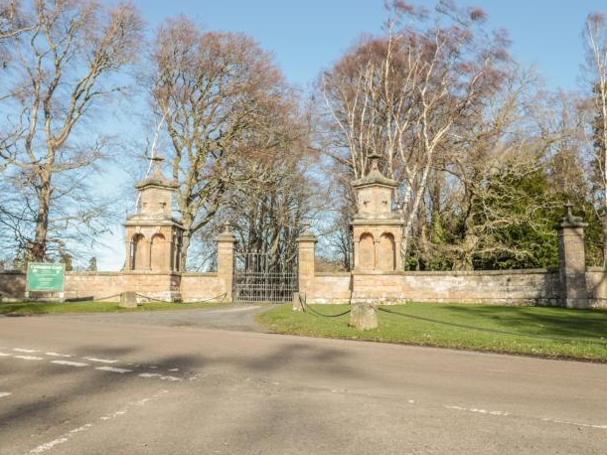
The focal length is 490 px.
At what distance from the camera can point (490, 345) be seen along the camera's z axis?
9.50 m

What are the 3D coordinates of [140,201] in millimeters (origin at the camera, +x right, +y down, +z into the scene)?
(-7991, -1295, 24037)

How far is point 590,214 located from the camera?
30.9 m

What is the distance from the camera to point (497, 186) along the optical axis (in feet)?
93.4

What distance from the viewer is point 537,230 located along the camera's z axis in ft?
88.6

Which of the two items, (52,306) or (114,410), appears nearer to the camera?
(114,410)

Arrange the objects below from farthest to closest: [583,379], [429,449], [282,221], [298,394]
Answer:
1. [282,221]
2. [583,379]
3. [298,394]
4. [429,449]

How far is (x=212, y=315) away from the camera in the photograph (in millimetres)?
16244

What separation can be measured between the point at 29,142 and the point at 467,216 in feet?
80.9

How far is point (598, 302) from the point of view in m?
21.5

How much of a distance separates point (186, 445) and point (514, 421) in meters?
2.91

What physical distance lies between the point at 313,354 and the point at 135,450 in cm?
499

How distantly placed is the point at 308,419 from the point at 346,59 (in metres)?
27.7

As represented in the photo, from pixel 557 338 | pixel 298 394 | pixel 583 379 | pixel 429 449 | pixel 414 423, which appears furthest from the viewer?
pixel 557 338

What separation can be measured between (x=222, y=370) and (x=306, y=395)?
1.88 meters

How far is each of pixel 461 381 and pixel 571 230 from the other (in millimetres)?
17519

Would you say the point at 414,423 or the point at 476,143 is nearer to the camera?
the point at 414,423

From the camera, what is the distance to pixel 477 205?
2841cm

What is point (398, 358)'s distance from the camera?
8155mm

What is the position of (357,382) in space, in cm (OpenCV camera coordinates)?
(67, 194, 612)

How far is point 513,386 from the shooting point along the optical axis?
6.00 metres

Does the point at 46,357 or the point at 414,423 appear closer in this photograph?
the point at 414,423

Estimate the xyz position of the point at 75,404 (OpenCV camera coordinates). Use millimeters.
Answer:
(-2295, 1780, 4932)
